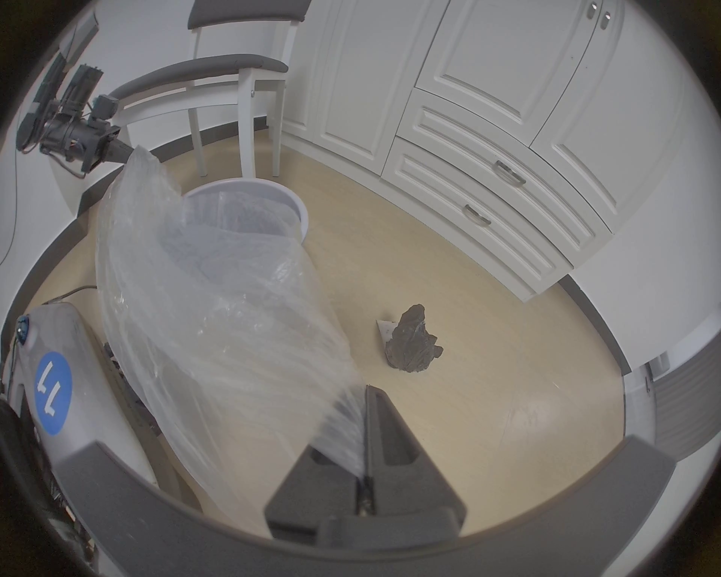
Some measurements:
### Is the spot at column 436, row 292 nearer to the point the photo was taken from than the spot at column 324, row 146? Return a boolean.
True

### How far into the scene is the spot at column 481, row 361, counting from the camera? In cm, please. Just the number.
47.8

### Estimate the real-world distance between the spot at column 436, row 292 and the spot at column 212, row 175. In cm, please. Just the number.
98.3

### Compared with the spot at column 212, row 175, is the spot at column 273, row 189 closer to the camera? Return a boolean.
True

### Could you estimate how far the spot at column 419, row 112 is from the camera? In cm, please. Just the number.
48.5

